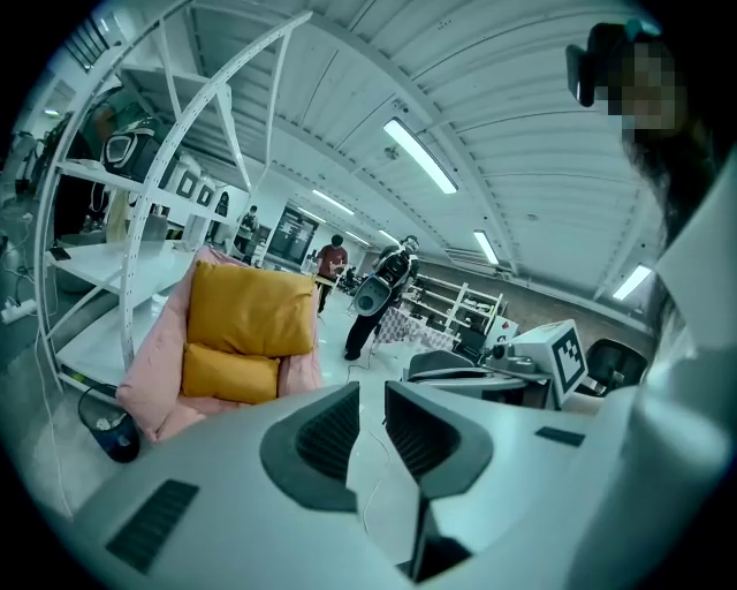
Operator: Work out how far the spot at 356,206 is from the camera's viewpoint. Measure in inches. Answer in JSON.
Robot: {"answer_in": 182.3}
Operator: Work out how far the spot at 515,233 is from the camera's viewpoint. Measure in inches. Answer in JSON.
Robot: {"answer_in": 96.3}
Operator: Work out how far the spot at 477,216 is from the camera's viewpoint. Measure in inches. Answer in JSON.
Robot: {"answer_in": 104.7}
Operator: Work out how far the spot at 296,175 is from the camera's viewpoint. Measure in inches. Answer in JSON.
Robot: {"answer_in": 152.6}
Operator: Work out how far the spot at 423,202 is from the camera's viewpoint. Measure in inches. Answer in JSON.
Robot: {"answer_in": 123.3}
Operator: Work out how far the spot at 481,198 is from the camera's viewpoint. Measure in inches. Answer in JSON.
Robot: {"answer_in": 77.0}
